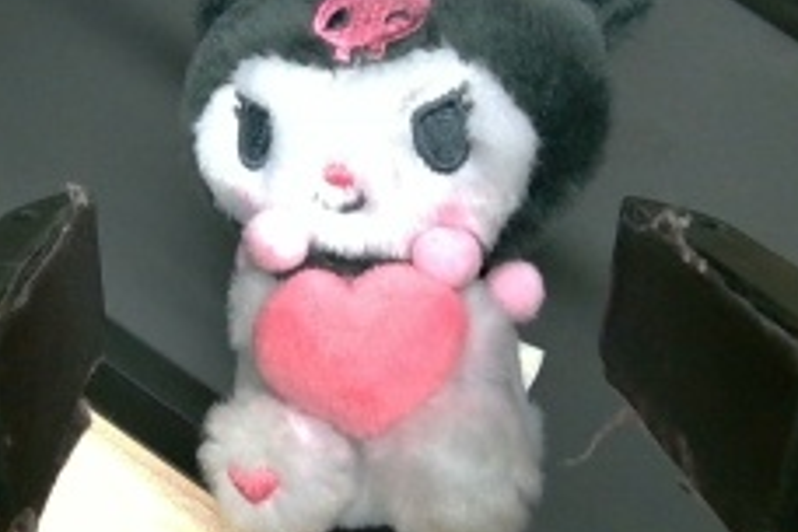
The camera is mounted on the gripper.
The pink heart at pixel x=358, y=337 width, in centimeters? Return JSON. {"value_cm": 2.8}
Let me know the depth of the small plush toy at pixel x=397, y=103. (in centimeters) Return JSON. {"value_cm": 11.8}
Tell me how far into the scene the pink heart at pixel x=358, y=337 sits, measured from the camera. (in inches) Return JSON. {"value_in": 4.3}
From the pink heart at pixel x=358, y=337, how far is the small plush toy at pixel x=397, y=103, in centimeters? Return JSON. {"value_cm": 3.7}
